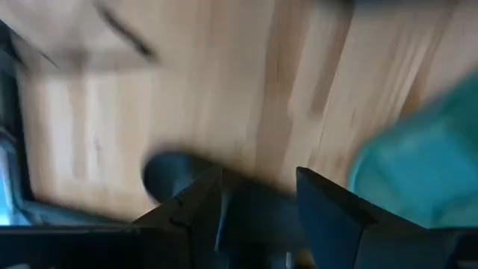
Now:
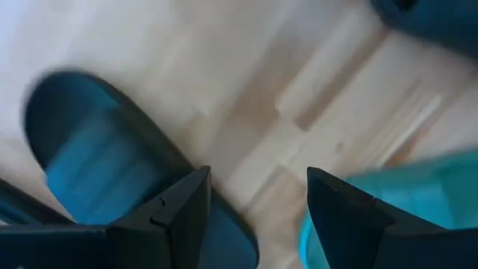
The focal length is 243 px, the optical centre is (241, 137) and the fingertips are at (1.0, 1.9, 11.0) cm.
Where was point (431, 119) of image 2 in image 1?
[428, 58]
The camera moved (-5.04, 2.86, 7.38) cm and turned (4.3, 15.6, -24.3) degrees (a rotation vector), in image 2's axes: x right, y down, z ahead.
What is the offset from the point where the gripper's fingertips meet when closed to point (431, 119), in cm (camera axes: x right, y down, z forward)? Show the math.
In image 1: (428, 58)
Lens distortion: small
With the camera's turn undone = (428, 58) rotated by (-4.3, -15.6, 24.3) degrees = (348, 145)
Shift in x = 348 − 431 = -83 px
Pixels from centre = 348 − 241 = 107 px
Depth = (focal length × move right − pixels from centre × move ahead) ÷ shift = (243 × (-5.04) − 107 × 7.38) ÷ (-83) = (-1224.72 − 789.66) ÷ (-83) = -2014.38 ÷ (-83) = 24.3 cm
Right of the camera ≈ 19.3 cm
Down from the camera ≈ -1.7 cm
From the fingertips = (right, down, depth) − fingertips = (19.3, -1.7, 24.3) − (1.0, 1.9, 11.0) = (18.3, -3.6, 13.3) cm
Between the fingers? no
